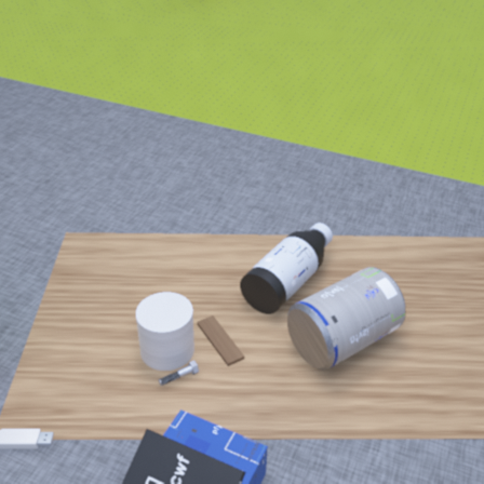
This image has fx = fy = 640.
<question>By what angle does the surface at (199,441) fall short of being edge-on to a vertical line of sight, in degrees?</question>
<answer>90</answer>
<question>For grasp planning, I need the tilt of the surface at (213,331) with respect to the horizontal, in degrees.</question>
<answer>1</answer>
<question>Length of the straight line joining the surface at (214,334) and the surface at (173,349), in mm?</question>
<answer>65</answer>
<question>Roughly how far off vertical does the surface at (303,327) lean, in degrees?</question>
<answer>0</answer>
